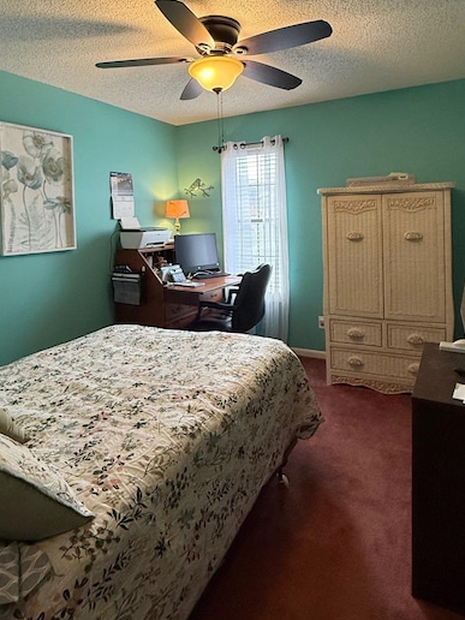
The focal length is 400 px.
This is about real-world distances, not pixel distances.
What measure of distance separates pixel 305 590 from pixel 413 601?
377mm

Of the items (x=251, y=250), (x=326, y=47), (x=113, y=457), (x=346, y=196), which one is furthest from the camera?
(x=251, y=250)

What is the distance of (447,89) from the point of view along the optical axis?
3010 mm

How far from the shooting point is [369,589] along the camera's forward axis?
170cm

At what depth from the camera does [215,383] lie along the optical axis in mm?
1791

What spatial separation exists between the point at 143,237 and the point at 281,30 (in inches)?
92.3

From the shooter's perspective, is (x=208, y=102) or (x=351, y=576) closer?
(x=351, y=576)

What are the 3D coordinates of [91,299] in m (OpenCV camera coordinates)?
(-1.25, -0.13, 3.55)

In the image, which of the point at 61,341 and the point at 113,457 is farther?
the point at 61,341

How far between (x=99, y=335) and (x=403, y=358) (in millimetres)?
2220

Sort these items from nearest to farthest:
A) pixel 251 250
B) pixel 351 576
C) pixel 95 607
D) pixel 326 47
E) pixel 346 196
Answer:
pixel 95 607
pixel 351 576
pixel 326 47
pixel 346 196
pixel 251 250

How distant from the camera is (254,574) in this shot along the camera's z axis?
1.76 metres

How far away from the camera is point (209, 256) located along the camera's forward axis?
414 centimetres

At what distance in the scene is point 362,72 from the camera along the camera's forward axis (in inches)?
108

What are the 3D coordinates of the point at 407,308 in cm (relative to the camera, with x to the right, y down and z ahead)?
(132, -5, 306)

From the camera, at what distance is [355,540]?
6.31 feet

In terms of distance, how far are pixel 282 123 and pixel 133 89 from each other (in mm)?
1509

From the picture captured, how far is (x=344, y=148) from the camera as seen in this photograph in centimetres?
351

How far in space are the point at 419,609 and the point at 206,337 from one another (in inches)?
57.3

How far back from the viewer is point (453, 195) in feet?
10.6

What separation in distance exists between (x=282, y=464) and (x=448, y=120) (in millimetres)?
2928

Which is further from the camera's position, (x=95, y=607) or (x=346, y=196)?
(x=346, y=196)

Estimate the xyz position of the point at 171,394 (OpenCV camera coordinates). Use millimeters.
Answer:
(-250, 316, 1713)
